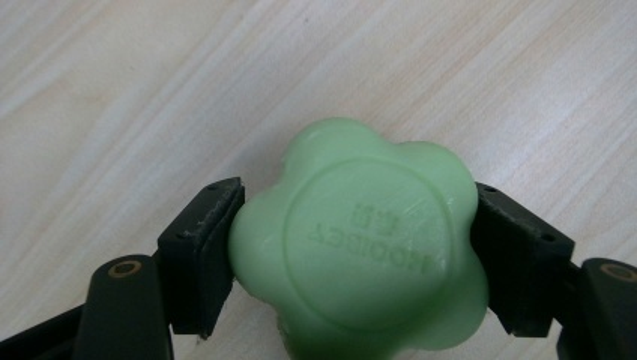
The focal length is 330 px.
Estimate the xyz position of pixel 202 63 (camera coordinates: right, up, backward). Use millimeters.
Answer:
(-46, 46, -127)

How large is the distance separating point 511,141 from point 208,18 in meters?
0.127

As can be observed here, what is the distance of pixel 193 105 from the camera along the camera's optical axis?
0.417ft

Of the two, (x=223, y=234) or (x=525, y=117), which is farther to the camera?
(x=525, y=117)

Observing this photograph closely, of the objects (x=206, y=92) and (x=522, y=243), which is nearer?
(x=522, y=243)

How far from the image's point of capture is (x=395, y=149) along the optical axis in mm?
78

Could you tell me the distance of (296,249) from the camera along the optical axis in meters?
0.073

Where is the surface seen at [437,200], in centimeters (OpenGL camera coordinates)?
(2.7, -0.5, -7.5)

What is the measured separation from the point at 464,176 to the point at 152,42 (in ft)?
0.406

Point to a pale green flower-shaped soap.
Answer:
(361,248)

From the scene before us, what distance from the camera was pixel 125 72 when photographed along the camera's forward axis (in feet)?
0.418

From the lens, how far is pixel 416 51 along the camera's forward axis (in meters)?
0.126

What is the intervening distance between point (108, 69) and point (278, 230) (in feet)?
0.351

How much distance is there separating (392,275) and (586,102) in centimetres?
11.3

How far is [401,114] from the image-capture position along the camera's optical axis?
12.5cm

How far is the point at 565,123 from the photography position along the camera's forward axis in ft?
0.410

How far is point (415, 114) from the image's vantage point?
125mm
